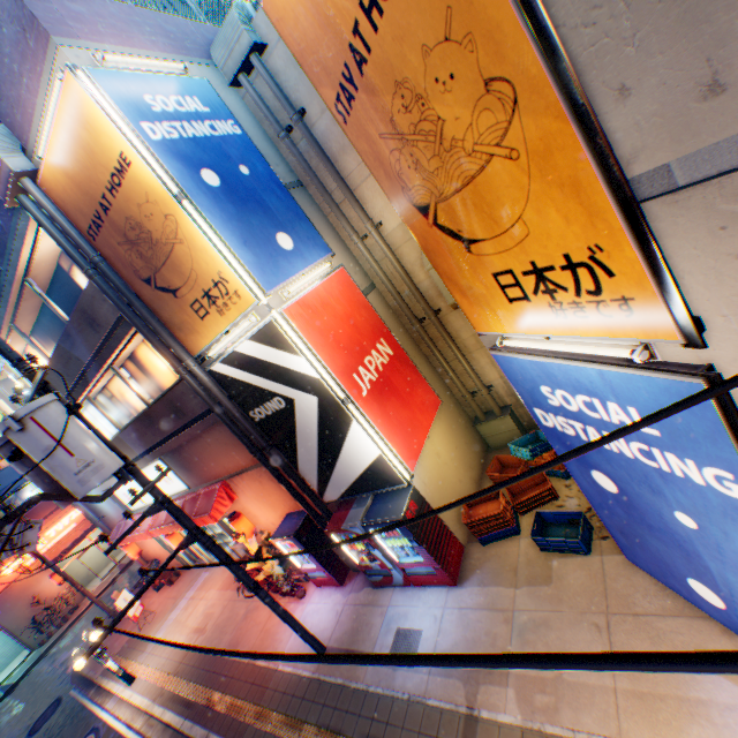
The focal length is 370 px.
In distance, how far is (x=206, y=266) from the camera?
21.6 ft

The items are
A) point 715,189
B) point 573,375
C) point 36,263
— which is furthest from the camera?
point 36,263

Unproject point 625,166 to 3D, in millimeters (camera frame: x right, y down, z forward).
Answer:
(1514, -1194, 2178)

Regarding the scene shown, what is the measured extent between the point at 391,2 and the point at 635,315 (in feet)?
8.87

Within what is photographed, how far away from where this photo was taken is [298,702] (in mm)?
7809

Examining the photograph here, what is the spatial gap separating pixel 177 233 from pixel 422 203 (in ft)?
15.5

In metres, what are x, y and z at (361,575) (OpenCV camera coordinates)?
(-0.20, 5.47, 9.75)

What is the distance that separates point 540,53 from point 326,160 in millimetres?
7119

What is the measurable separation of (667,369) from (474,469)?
7728 mm

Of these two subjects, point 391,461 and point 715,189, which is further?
point 391,461

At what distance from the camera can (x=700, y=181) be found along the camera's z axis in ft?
6.35

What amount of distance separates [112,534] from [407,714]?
54.0ft

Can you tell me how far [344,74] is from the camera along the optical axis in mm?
3484

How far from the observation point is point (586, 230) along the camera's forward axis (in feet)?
7.97

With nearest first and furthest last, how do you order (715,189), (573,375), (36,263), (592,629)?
(715,189)
(573,375)
(592,629)
(36,263)

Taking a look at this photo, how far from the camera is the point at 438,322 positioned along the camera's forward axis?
9.20 meters

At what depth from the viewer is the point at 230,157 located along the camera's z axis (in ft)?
24.2

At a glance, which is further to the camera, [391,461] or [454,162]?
[391,461]

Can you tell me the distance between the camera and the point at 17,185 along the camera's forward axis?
23.2ft

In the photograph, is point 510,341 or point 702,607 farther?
point 702,607

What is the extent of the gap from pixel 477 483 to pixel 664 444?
696cm

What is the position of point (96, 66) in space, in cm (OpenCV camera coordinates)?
(-441, -489, 596)

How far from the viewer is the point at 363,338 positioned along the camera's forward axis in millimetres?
8367
